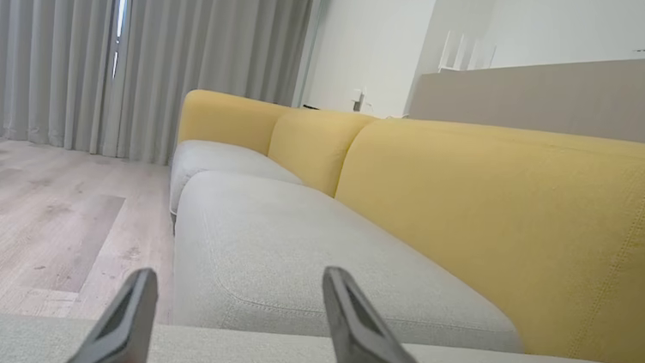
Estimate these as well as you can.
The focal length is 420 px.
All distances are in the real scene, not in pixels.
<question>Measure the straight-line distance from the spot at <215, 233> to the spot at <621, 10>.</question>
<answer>1.44 m</answer>
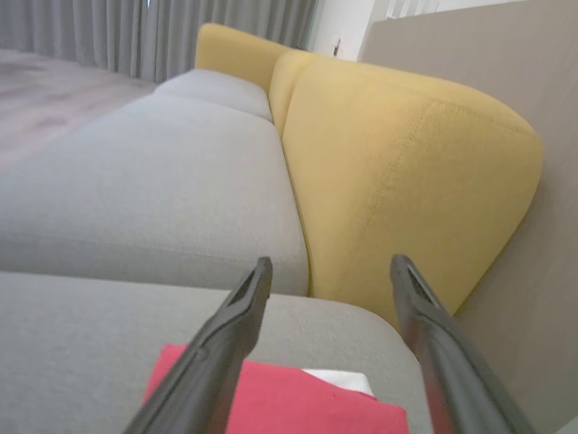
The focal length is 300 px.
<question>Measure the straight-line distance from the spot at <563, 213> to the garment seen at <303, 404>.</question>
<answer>0.52 m</answer>
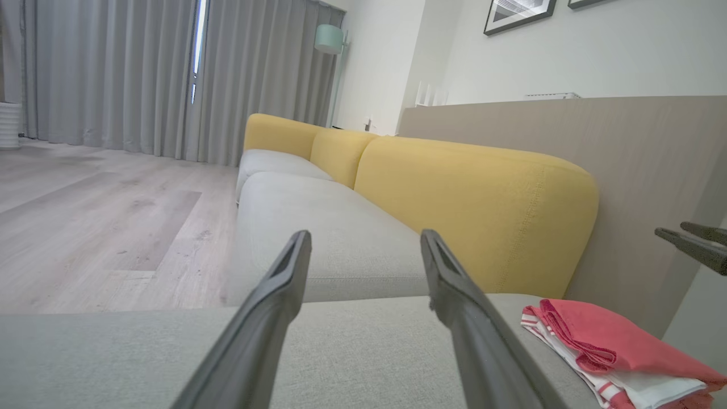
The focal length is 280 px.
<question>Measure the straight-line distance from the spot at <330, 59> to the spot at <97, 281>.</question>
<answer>3.35 m</answer>
